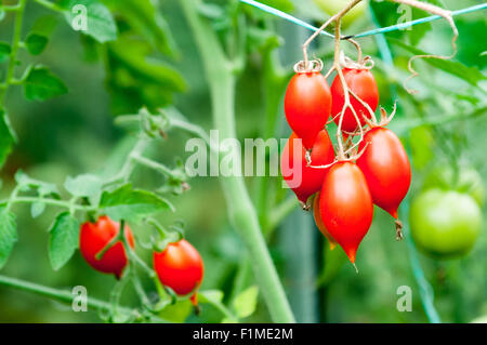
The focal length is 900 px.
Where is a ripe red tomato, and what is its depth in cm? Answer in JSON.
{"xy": [346, 206], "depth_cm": 44.3}
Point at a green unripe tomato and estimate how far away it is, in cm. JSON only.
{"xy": [445, 223], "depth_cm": 70.8}
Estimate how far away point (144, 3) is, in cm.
64.5
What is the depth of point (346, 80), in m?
0.458
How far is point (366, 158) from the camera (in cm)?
45.7
